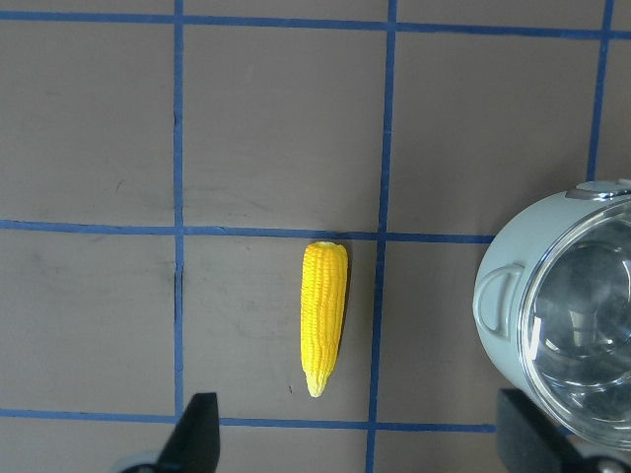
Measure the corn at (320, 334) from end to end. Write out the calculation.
Real size ~ 18.2 cm
Opposite edges: (316, 396), (326, 242)
Size in the image = sqrt((326 - 316)**2 + (396 - 242)**2) = 154 px
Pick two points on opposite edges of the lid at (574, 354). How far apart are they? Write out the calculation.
Real size ~ 19.7 cm
Opposite edges: (574, 227), (574, 431)
Size in the image = 431 - 227 = 204 px
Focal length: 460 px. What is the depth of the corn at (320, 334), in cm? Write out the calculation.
Distance from the camera = focal length * real size / size in the image = 460 * 18.2 / 154 = 54.4 cm
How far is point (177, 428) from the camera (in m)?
0.123
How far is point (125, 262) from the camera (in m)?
0.544
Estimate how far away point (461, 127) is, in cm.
52.6
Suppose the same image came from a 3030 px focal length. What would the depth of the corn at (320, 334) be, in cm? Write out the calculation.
Distance from the camera = focal length * real size / size in the image = 3030 * 18.2 / 154 = 358.1 cm
